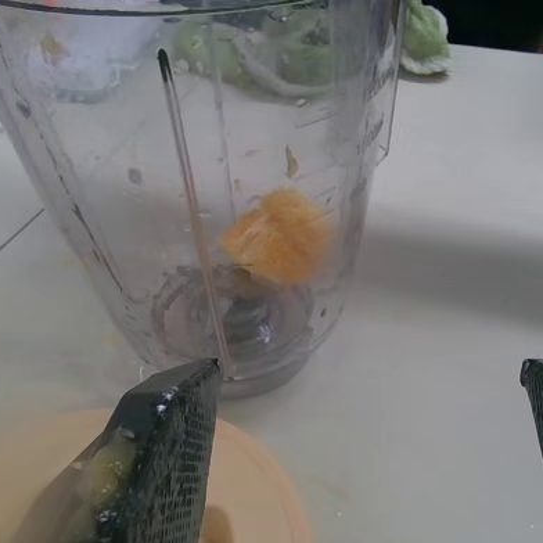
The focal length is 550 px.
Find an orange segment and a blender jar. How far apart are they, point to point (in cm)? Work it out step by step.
Orange segment: pixel (281, 241), depth ≈ 17.9 cm
Blender jar: pixel (244, 252), depth ≈ 17.0 cm
Gap in the image plane ≈ 1.2 cm
Depth gap = 17.9 - 17.0 = 0.9 cm
Total distance = √(gap in the image plane² + depth gap²) = √(1.2² + 0.9²) = 1.5 cm
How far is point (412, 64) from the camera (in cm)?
47.7
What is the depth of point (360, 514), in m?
0.199
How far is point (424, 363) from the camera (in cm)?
25.3
